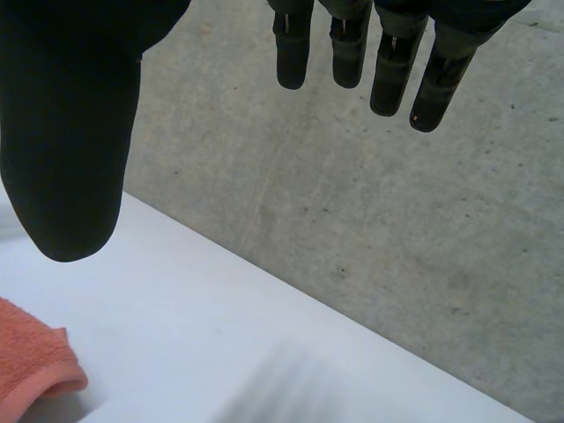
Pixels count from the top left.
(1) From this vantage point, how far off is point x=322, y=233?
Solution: About 66.6 centimeters.
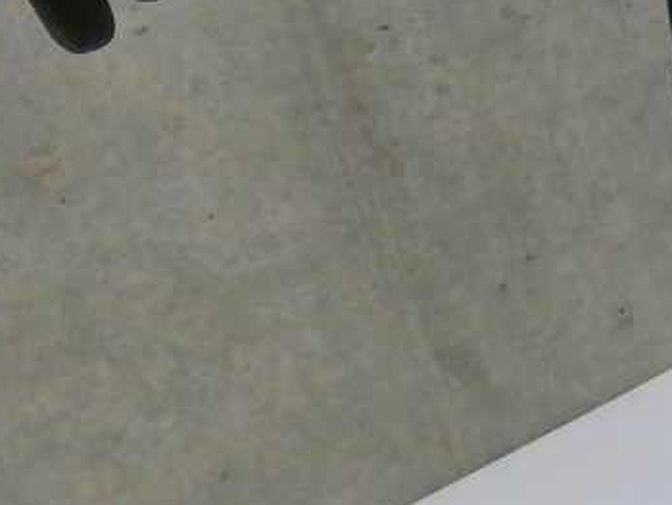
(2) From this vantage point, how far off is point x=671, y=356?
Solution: About 77.3 centimeters.
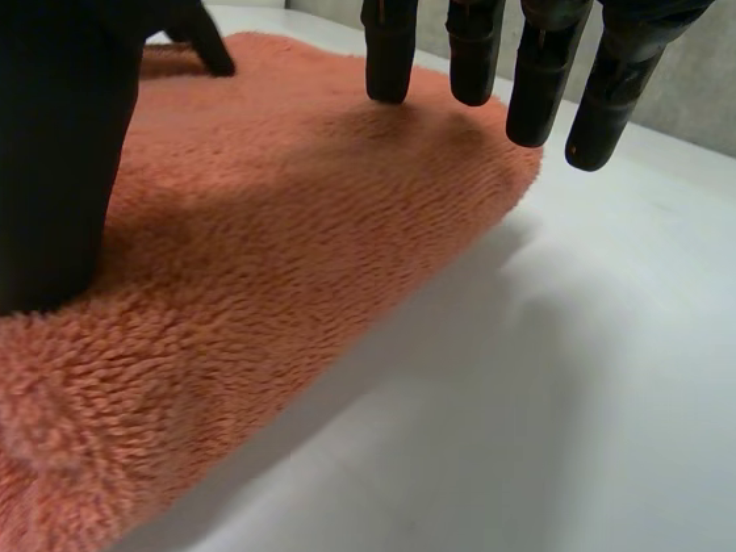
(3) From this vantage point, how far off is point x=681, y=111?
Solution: About 51.9 centimeters.
